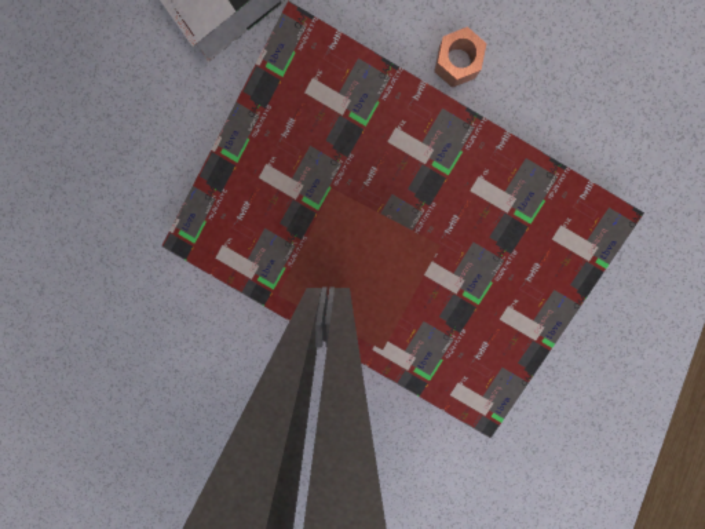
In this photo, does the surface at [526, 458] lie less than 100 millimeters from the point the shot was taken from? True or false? false
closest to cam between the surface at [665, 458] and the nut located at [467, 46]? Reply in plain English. Looks like the nut located at [467, 46].
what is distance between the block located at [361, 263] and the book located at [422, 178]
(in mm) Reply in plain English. ~79 millimeters
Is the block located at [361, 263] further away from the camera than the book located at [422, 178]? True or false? false
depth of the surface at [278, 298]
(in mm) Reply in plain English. About 227 millimeters from the camera.
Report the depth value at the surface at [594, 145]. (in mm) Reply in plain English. It's roughly 230 millimeters from the lens.
